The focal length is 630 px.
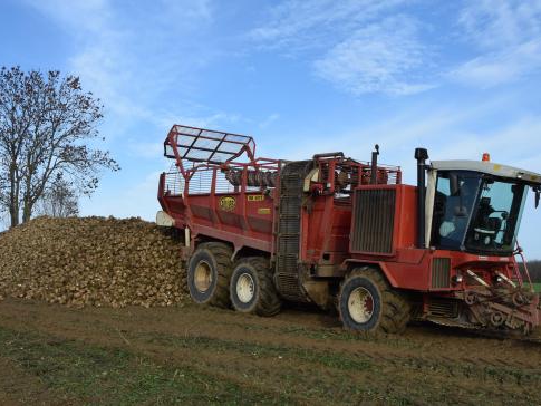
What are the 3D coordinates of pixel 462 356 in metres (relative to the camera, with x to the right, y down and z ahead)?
(2.47, 1.98, 8.12)

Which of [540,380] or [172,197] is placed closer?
[540,380]

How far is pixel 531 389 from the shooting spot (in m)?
6.31

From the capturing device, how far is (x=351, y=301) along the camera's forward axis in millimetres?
10036

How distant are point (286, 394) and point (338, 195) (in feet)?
19.2

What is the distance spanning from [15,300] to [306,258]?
21.0 feet

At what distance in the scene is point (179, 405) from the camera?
529 centimetres

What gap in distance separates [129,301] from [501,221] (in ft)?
25.2

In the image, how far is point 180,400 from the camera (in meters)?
5.42

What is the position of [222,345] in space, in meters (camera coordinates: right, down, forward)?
(-0.64, 1.89, 8.46)

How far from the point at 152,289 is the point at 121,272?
0.79 m

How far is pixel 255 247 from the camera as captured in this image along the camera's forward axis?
1246 cm

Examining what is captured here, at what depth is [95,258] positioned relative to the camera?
47.8 ft

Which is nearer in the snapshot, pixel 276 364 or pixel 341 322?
pixel 276 364

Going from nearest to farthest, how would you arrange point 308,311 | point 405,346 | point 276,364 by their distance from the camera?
point 276,364
point 405,346
point 308,311

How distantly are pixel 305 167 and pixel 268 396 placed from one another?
613 centimetres

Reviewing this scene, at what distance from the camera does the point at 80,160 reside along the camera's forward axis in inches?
1101

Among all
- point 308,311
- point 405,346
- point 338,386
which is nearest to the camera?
point 338,386

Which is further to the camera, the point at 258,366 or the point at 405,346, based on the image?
the point at 405,346

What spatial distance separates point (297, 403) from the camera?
529 cm

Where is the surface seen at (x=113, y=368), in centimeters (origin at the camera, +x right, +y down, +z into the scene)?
(-164, 172, 664)

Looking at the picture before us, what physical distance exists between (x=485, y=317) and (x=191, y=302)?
6.71 m

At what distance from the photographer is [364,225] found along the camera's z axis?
401 inches
